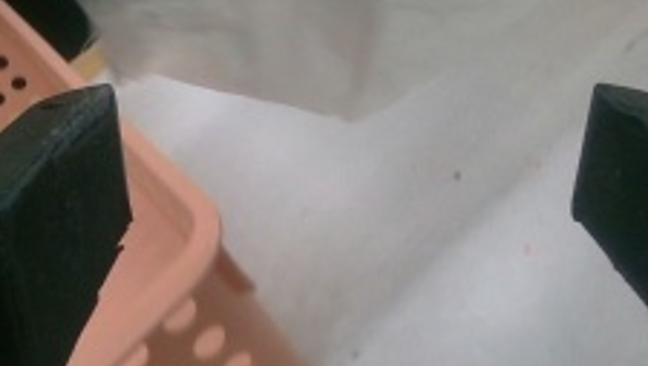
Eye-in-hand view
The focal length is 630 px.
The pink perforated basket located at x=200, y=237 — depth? 0.143 meters
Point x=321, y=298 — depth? 0.225 meters
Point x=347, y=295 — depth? 0.222 meters
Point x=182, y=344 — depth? 0.152 meters
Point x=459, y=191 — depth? 0.234 meters
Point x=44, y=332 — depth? 0.077 meters
